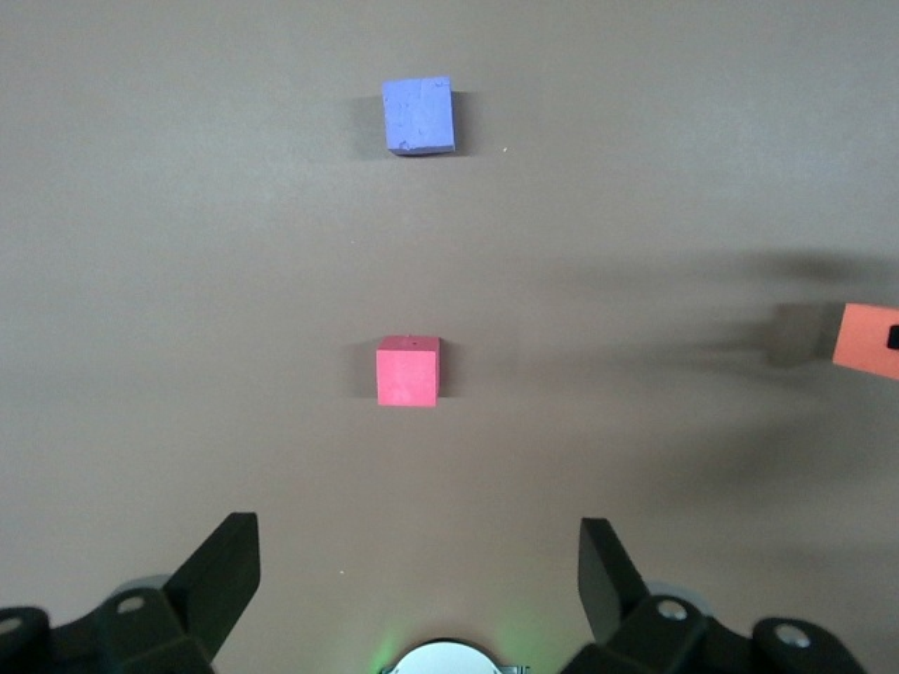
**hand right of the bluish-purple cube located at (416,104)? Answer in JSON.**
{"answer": true}

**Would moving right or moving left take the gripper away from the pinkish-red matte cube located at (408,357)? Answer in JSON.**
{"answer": "right"}

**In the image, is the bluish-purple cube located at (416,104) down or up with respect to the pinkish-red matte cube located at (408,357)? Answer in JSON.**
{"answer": "up"}

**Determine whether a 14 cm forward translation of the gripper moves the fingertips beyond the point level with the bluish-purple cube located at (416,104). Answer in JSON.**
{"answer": false}

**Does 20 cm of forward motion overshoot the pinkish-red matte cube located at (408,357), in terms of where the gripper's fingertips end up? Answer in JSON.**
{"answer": false}

